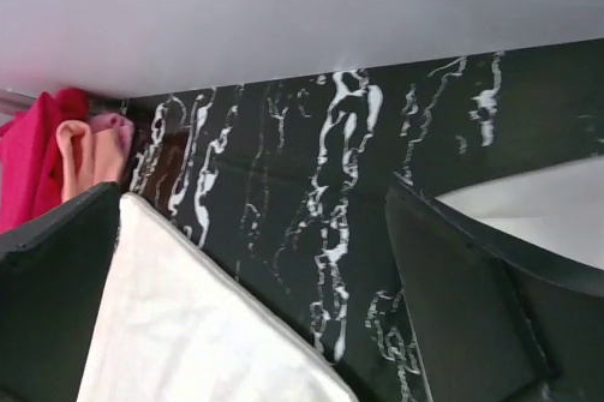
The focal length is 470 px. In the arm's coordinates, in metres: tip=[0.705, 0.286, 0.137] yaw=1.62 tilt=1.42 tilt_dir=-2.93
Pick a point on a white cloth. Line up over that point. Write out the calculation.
White cloth: pixel (184, 345)
Spot straight below the gripper: (435, 248)
Gap right in the image: about -0.205 m
Gap up in the image: about -0.031 m
Image right, in the arm's axes = (cos(yaw), sin(yaw)) = (cos(1.62), sin(1.62)) = (-0.049, 0.999)
Image up, in the arm's axes = (-sin(yaw), cos(yaw)) = (-0.999, -0.049)
Move = gap right * image right + gap up * image up = -0.205 * (-0.049, 0.999) + (-0.031) * (-0.999, -0.049) = (0.041, -0.203) m
New position = tip + move = (0.705, 0.286) + (0.041, -0.203) = (0.746, 0.083) m
Distance to move = sqrt(0.041^2 + (-0.203)^2) = 0.207 m
Lined up before the move (within 0.02 m)? 0.207 >= 0.02, so no
